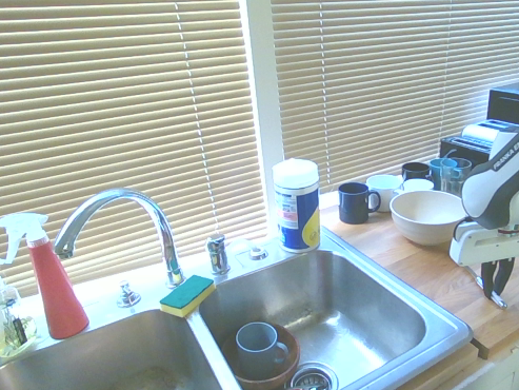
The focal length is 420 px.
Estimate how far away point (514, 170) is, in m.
0.557
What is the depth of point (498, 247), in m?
0.778
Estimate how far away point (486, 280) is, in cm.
81.5
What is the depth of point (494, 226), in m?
0.621
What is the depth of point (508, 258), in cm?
80.4
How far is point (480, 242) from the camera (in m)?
0.769
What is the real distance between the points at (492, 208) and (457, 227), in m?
0.161
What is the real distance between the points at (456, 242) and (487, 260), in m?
0.078
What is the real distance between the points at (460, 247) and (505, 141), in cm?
20.3
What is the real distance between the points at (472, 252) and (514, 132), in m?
0.229
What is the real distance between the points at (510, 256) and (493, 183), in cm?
26.8
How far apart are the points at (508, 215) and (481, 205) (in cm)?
4.0
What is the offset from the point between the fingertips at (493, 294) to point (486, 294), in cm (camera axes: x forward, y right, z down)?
-1.8, -2.0, -0.4
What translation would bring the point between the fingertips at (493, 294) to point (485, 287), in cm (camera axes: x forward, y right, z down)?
-2.3, -2.5, -2.0
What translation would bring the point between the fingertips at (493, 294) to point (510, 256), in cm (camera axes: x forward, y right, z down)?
-5.4, 0.8, -8.6
